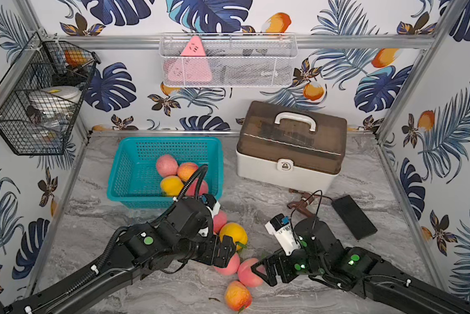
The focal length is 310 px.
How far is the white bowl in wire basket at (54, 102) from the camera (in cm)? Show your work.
Opposite edges: (31, 102), (76, 102)
Actual size ≈ 11.7 cm
Size in pixels = 76 − 31 = 45 px
Depth = focal length × actual size / size in pixels = 310 × 11.7 / 45 = 80.6 cm
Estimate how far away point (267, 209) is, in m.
1.03
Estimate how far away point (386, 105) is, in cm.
117.8
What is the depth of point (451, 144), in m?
0.89
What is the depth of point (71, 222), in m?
0.99
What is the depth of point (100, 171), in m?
1.14
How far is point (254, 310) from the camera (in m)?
0.83
